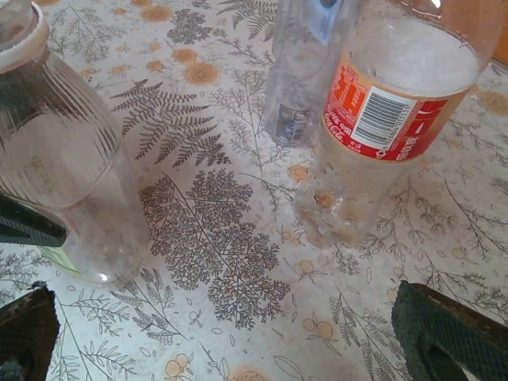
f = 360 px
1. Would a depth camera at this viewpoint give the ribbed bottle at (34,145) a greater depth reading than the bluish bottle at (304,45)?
No
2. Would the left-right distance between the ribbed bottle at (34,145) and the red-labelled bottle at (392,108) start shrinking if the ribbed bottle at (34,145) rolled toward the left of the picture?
No
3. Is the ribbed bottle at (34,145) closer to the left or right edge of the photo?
Left
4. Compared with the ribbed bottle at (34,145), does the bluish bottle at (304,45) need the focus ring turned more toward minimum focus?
No
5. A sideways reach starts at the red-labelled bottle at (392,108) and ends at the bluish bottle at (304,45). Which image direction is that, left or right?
Left
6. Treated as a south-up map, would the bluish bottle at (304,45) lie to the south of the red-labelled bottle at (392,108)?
Yes
